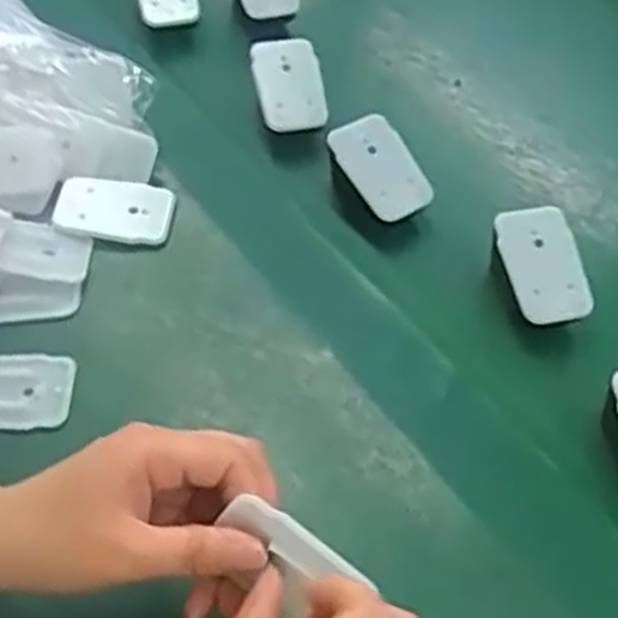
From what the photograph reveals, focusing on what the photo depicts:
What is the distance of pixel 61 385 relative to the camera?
0.49 metres

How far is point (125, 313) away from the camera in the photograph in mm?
531

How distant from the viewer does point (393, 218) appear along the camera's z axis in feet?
1.87

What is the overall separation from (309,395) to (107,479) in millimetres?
168

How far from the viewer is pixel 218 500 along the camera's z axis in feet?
1.26

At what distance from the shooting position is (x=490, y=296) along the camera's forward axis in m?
0.55

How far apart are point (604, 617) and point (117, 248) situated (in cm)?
32.4

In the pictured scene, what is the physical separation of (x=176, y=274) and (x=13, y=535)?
216 millimetres

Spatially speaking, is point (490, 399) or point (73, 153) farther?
point (73, 153)

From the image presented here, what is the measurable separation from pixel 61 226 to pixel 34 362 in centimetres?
9.2

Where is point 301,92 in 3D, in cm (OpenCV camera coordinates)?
(-0.5, -14.1, 60.8)

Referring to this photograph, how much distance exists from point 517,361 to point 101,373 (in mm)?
229

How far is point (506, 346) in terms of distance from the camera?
52.6 cm

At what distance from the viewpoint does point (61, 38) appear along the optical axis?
22.33 inches

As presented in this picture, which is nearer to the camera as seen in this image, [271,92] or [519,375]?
[519,375]

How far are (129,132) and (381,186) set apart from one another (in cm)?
15.7

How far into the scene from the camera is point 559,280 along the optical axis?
52.3 centimetres

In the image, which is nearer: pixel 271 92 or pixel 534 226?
pixel 534 226

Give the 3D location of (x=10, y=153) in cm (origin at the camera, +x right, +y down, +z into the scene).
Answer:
(-17.8, -9.2, 55.6)

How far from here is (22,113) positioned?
1.813ft

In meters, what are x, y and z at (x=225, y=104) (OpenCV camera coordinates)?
(-0.056, -0.138, 0.629)
